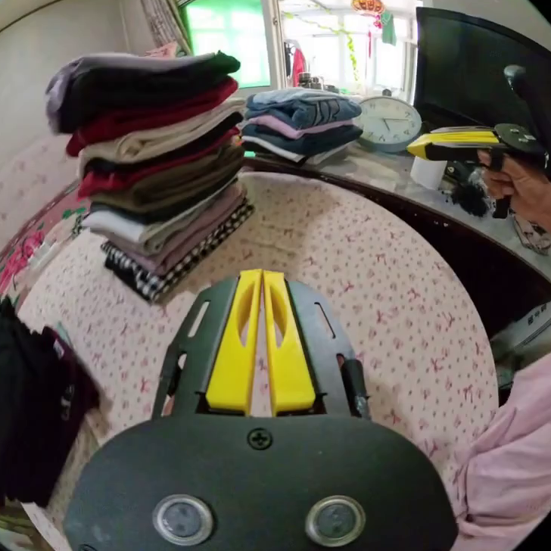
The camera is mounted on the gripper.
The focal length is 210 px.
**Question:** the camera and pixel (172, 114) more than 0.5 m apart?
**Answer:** No

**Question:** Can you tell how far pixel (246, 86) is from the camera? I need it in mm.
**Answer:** 1147 mm

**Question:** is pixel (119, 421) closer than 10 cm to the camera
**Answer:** No

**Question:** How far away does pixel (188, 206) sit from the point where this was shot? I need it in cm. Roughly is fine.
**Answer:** 35 cm

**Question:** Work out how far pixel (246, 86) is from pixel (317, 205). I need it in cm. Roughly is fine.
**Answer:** 135 cm

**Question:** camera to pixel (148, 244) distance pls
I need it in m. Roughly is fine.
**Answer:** 0.31 m

